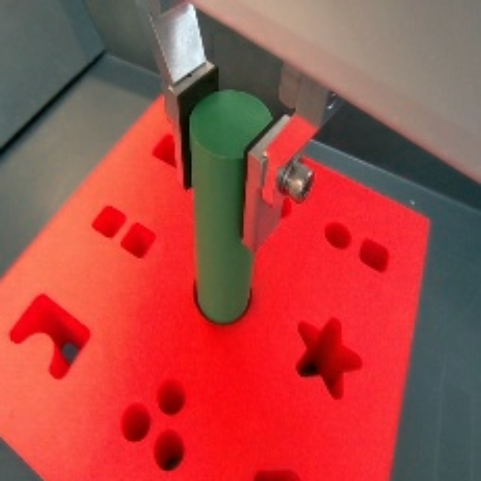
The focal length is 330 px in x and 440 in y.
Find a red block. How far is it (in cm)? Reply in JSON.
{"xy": [163, 419], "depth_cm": 16.3}
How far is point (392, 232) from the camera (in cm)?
22.2
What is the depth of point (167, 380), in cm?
17.3
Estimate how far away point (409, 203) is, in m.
0.305
